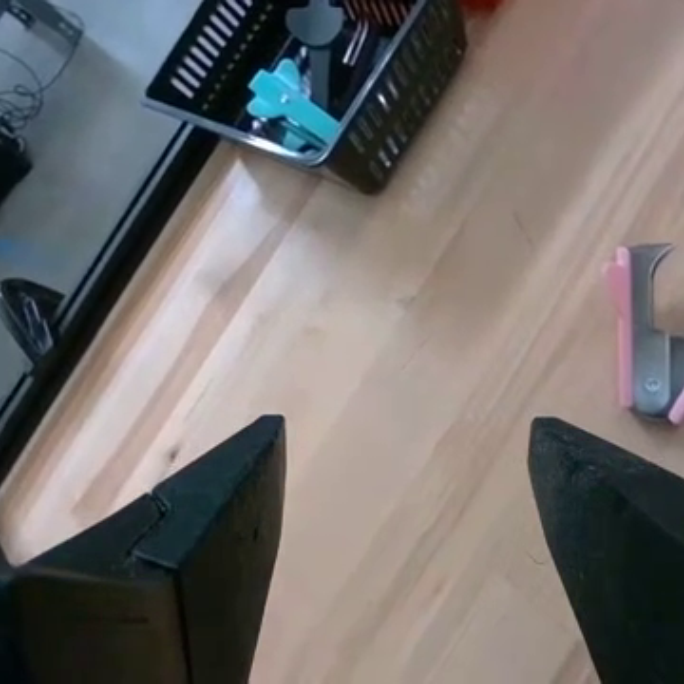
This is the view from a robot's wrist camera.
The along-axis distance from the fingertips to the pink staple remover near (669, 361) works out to 87 mm.
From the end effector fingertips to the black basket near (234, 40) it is 325 mm.
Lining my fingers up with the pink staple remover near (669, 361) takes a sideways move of 92 mm to the right.
